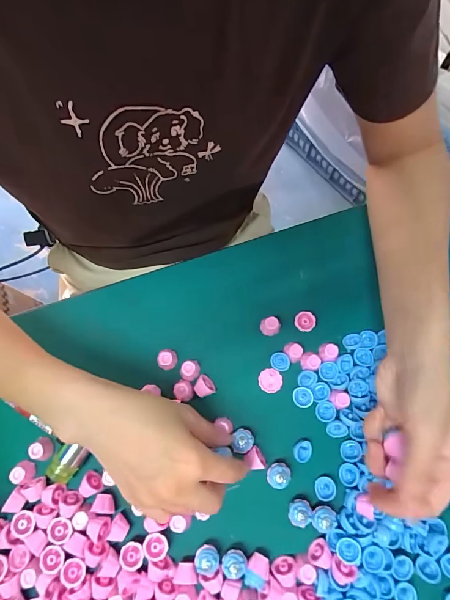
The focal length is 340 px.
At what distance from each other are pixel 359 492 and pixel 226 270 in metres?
0.26

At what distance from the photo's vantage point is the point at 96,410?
9.80 inches

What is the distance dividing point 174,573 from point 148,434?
14.9 centimetres

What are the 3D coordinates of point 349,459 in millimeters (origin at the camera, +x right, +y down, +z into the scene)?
(115, 148, 318)

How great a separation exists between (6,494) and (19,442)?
4.7cm

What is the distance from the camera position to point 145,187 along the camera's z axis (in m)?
0.30

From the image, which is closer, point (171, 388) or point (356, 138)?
point (171, 388)

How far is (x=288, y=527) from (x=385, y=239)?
0.28 metres

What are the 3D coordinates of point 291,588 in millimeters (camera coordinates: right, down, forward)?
(56, 245, 291)

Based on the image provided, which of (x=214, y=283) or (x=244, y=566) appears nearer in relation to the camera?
(x=244, y=566)

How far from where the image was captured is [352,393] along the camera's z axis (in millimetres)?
336

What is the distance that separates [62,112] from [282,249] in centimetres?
26.0

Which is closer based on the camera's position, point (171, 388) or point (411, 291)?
point (411, 291)

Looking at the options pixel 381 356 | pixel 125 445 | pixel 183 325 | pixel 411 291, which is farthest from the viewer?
pixel 183 325

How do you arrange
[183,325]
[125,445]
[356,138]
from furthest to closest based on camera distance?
[356,138]
[183,325]
[125,445]

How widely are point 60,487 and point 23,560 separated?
63 millimetres

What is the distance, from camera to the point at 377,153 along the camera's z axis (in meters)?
0.35

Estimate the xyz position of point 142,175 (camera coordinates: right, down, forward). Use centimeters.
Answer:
(-6.8, -10.3, 28.3)

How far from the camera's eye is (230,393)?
348mm

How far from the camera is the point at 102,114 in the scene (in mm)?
218

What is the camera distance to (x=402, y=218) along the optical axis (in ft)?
1.07

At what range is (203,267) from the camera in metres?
0.42

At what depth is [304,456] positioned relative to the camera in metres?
0.32
